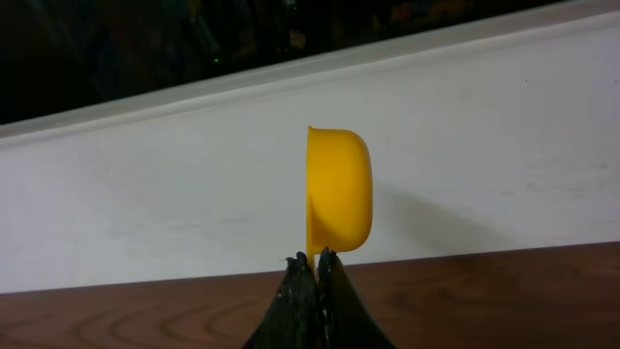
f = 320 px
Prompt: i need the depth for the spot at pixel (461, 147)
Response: 0.449 meters

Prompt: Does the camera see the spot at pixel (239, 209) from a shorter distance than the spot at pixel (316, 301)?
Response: nope

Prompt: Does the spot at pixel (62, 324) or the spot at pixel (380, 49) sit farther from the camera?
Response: the spot at pixel (62, 324)

